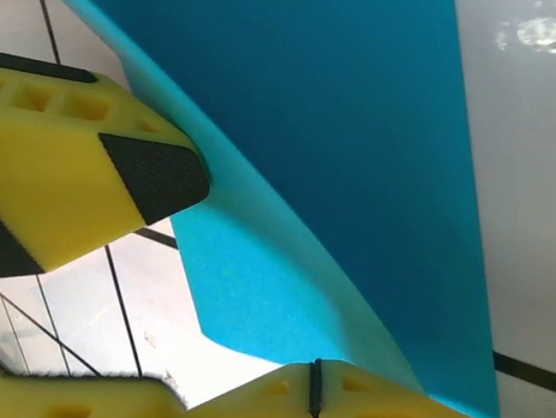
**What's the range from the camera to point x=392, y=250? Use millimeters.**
90 mm.

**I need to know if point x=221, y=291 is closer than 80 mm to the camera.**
Nope.

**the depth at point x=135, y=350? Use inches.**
8.0 in.

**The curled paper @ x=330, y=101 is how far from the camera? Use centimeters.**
8.7 cm.

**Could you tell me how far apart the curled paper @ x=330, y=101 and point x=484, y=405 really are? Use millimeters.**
64 mm.

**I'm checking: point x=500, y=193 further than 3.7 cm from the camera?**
Yep.

